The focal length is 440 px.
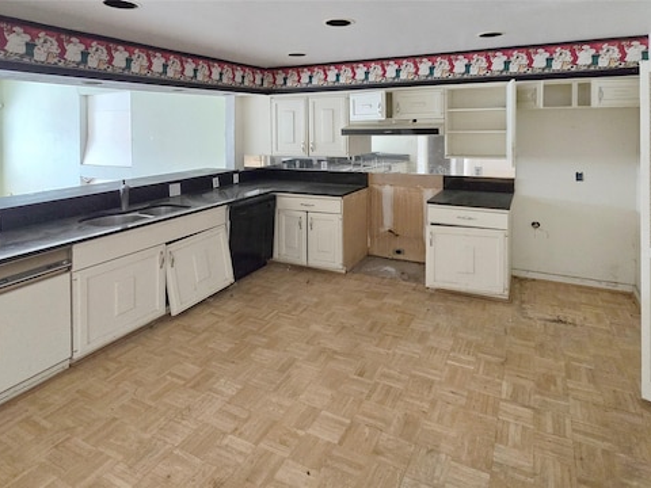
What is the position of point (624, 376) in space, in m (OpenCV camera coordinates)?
(1.85, 0.82, 2.67)

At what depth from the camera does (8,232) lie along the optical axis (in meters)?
2.95

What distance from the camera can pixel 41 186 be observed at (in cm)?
740

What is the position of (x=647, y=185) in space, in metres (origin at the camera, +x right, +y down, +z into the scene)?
(1.67, -0.31, 2.23)

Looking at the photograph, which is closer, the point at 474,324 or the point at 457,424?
the point at 457,424

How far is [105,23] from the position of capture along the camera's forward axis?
10.00ft

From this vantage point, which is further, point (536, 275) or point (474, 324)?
point (536, 275)

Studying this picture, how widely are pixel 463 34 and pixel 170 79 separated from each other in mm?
2558

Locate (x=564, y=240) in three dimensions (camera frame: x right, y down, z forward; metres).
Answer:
(2.37, -0.03, 4.29)

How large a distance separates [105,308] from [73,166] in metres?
4.97

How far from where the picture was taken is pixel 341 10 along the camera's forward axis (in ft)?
9.10

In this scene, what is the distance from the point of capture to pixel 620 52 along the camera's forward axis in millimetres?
3558

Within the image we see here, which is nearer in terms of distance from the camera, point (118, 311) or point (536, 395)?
point (536, 395)

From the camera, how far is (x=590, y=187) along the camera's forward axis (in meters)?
4.08

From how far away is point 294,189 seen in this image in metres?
4.94

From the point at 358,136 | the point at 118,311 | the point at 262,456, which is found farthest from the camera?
the point at 358,136

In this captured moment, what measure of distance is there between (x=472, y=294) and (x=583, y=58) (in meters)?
2.25

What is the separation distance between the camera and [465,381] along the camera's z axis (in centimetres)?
267

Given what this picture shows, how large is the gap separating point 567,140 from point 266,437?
147 inches

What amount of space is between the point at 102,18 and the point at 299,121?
2.48 meters

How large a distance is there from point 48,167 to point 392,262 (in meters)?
5.83

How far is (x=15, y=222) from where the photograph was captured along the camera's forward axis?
120 inches

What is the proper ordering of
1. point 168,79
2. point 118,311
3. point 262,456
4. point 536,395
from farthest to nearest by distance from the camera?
point 168,79
point 118,311
point 536,395
point 262,456
